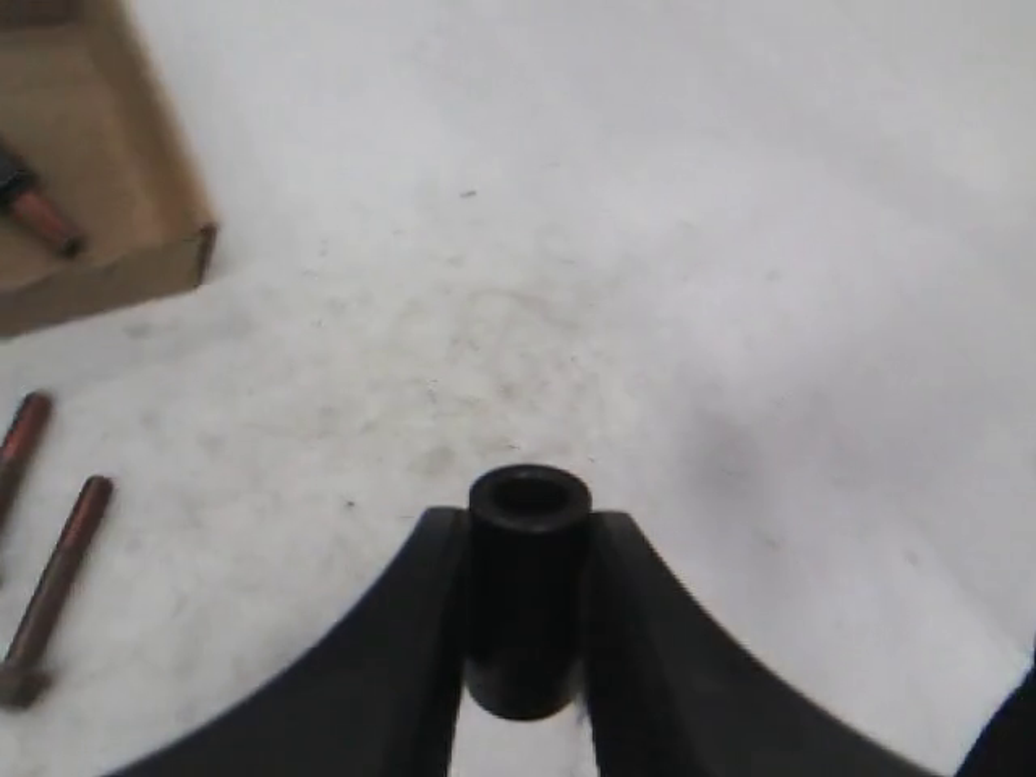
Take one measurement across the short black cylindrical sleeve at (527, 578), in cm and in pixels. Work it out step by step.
True size ≈ 3.6 cm
Endpoints: (523, 721), (531, 465)
Size in the image = sqrt((531 - 523)^2 + (721 - 465)^2) = 256 px
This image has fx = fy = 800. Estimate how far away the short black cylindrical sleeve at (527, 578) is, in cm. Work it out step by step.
Depth = focal length * true size / size in the image = 800 * 3.6 / 256 = 11.2 cm
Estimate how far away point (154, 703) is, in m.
0.271
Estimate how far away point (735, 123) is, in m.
0.602
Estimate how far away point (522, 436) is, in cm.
38.1
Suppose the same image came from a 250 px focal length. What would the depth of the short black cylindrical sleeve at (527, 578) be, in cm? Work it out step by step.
Depth = focal length * true size / size in the image = 250 * 3.6 / 256 = 3.5 cm
